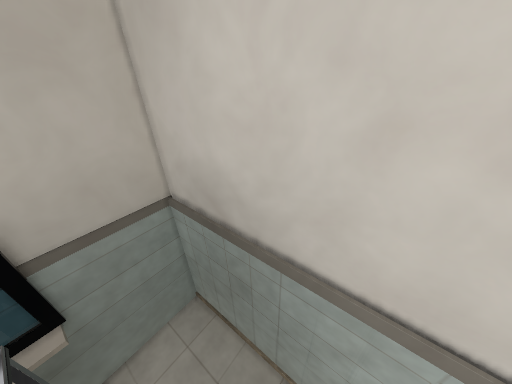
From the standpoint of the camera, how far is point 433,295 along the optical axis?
60.6 centimetres

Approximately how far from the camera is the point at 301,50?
1.807 ft

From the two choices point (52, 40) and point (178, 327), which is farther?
point (178, 327)

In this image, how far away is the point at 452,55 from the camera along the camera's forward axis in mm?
387

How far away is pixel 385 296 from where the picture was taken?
2.346 ft

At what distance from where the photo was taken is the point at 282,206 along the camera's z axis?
85.0 centimetres

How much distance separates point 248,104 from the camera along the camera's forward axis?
739 millimetres

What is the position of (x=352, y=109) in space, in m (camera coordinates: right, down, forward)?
(0.267, -0.228, 0.533)

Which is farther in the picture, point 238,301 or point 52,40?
point 238,301

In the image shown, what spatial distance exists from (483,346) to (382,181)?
0.58 metres

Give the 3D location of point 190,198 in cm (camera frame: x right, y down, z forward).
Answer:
(-46.8, 4.6, 137.7)

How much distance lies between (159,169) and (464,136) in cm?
154.9

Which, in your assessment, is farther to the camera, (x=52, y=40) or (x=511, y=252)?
(x=52, y=40)

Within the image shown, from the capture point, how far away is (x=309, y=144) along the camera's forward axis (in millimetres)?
653

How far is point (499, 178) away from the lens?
41.7cm

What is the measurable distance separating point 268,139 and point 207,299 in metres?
1.94

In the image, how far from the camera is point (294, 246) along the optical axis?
0.91 meters

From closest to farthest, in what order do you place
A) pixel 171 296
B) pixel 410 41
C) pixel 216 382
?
pixel 410 41
pixel 216 382
pixel 171 296

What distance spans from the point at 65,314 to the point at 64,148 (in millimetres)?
1041

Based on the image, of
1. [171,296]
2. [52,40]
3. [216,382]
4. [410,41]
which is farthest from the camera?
[171,296]

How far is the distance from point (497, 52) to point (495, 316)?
65.5cm

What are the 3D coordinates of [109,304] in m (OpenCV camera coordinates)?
(-1.079, 0.828, 1.419)

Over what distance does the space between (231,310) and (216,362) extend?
17.01 inches
